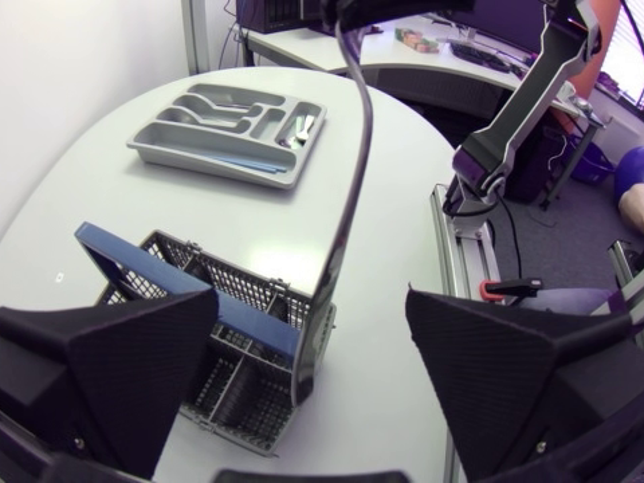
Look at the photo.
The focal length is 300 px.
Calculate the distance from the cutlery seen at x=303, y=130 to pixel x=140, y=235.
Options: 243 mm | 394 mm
394 mm
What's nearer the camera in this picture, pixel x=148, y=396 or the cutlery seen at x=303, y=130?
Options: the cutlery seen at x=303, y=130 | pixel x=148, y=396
pixel x=148, y=396
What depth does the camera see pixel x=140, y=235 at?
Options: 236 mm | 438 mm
438 mm
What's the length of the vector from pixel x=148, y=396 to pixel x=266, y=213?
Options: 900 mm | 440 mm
440 mm
